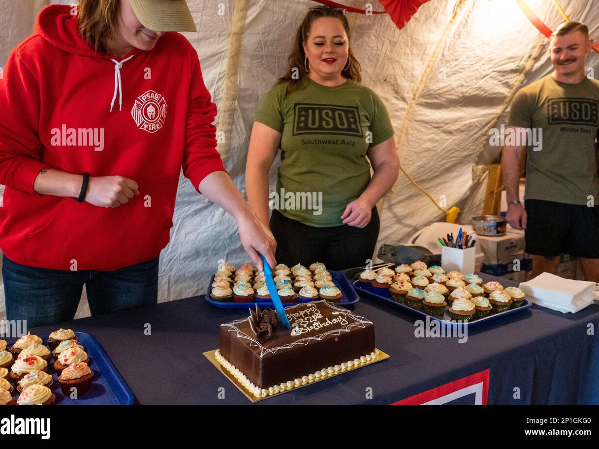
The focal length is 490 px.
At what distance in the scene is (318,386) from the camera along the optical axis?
1.15 meters

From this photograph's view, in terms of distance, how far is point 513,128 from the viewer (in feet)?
9.91

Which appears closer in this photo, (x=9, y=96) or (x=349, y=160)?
(x=9, y=96)

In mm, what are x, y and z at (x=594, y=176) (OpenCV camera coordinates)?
(1762, -288, 2968)

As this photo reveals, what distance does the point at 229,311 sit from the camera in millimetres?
1596

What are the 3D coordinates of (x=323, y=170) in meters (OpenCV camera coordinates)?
(0.10, -0.24, 2.19)

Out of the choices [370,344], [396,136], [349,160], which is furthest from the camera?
[396,136]

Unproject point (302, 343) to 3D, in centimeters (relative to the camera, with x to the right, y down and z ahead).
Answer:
(1, 29, 119)

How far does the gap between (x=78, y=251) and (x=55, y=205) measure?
0.48ft

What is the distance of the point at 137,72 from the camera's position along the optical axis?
1457 mm

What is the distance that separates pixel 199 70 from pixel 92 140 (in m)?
0.43

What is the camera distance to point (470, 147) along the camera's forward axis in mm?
3821

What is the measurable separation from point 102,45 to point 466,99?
2814 millimetres

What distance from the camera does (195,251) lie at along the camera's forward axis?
278 cm

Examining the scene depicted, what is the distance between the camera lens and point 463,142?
3.75 metres

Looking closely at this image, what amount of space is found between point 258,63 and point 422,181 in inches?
66.4

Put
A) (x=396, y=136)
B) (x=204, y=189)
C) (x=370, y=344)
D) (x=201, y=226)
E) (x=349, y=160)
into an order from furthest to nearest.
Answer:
(x=396, y=136)
(x=201, y=226)
(x=349, y=160)
(x=204, y=189)
(x=370, y=344)

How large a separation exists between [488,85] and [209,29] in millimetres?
2147

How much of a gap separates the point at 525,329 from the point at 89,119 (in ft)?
4.63

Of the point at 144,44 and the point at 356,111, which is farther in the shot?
the point at 356,111

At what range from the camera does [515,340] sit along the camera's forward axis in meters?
1.40
